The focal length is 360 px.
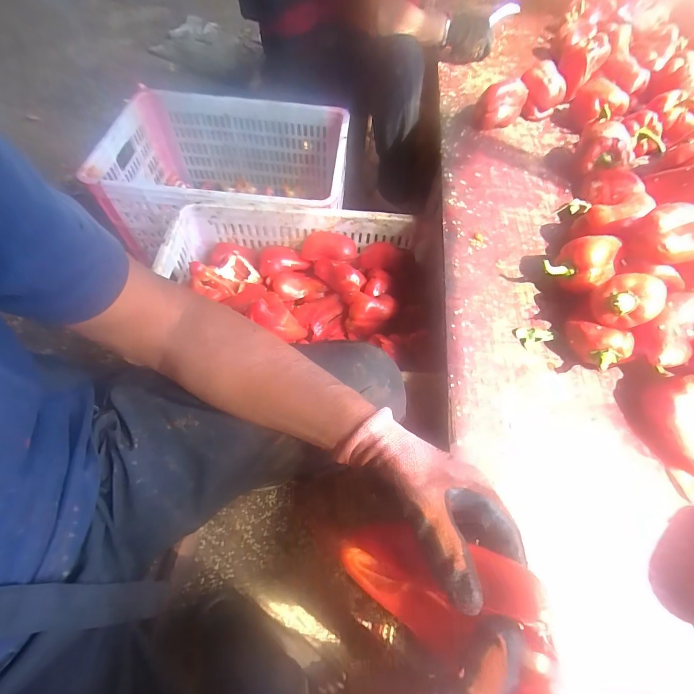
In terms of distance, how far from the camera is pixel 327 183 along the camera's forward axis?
1060mm

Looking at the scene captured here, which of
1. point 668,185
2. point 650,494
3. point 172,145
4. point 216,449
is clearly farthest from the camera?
point 172,145

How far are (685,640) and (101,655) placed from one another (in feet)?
1.74

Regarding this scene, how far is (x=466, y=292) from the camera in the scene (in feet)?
1.77

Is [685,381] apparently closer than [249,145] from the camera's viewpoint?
Yes

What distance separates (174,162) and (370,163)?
1.898ft

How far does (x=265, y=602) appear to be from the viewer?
61.7 cm

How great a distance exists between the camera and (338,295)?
2.223 feet

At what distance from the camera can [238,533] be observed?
676 millimetres

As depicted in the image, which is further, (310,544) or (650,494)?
(310,544)

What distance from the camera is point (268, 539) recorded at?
675 millimetres

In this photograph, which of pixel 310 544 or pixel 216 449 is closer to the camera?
pixel 216 449

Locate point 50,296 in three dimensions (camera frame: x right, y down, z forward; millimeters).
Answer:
(-184, -31, 223)

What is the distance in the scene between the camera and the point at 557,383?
1.559ft

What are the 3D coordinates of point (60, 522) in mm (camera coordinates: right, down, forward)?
(-226, 138, 284)

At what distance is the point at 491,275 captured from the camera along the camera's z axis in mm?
559

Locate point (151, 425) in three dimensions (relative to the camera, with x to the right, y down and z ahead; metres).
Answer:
(-0.196, 0.079, 0.360)

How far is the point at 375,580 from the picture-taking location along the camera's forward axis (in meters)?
0.28

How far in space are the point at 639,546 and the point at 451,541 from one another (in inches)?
12.16

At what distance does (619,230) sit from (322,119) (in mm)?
686

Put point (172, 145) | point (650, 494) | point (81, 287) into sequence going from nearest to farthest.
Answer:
point (81, 287)
point (650, 494)
point (172, 145)

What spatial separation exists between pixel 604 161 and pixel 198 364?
76.5 cm

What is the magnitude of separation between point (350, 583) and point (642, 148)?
97.9 cm
